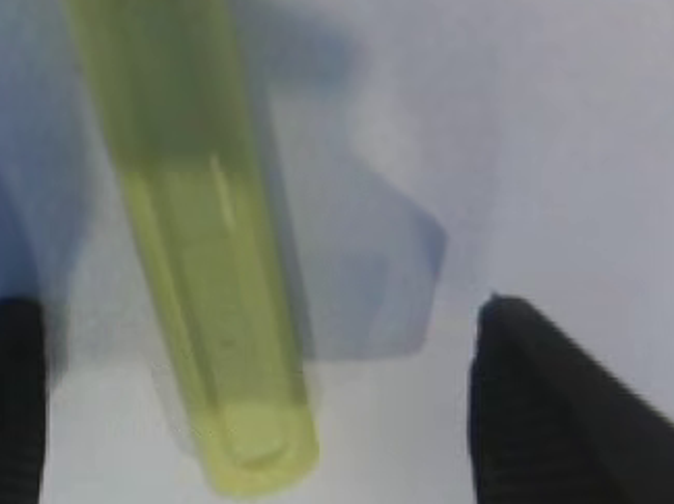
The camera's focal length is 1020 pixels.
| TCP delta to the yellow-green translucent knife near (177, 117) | left 1 cm, up 4 cm, back 1 cm |
